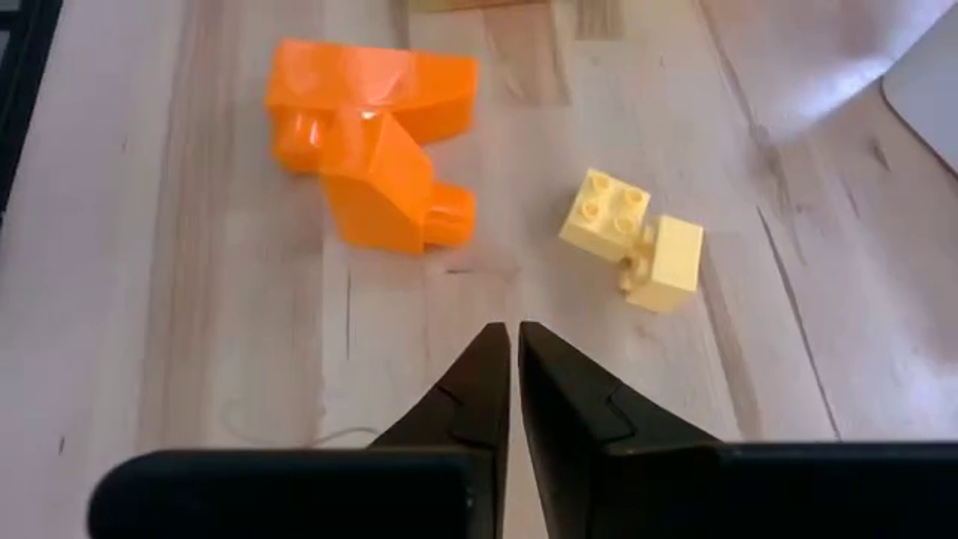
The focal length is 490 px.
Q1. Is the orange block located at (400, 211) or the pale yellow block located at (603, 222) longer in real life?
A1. the orange block

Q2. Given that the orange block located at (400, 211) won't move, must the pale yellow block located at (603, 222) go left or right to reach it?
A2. left

